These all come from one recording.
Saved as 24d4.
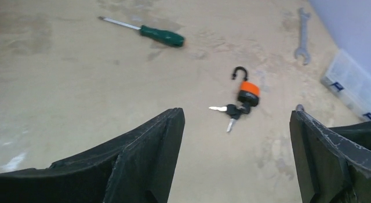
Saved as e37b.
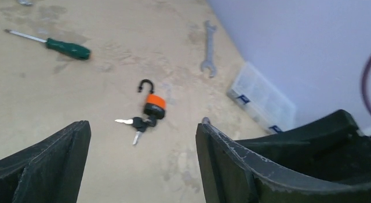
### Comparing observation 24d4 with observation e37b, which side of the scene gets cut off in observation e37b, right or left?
Left.

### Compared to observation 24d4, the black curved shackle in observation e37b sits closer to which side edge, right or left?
Left.

